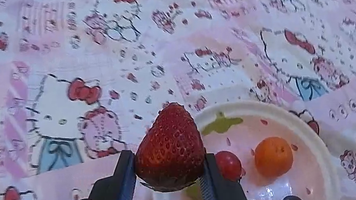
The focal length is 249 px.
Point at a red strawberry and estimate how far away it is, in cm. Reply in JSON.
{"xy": [170, 150], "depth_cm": 10.6}
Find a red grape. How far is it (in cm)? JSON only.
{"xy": [228, 164], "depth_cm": 23.1}
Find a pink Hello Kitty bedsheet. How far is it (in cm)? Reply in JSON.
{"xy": [125, 31], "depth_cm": 35.9}
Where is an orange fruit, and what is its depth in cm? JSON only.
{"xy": [273, 155], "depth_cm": 22.6}
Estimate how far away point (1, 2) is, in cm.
32.2
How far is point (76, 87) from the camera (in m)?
0.290
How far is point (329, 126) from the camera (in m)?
0.255
